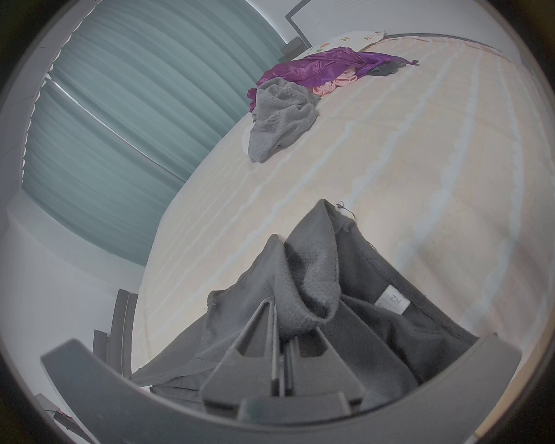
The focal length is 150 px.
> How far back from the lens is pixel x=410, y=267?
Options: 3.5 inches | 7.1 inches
3.5 inches
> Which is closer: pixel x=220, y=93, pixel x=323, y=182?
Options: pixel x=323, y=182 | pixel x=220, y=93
pixel x=323, y=182
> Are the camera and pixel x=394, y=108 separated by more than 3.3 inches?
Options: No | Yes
Yes
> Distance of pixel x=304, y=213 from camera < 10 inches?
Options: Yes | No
Yes
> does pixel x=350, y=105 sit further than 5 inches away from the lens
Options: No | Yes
Yes
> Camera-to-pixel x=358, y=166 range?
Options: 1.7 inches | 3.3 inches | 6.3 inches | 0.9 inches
6.3 inches
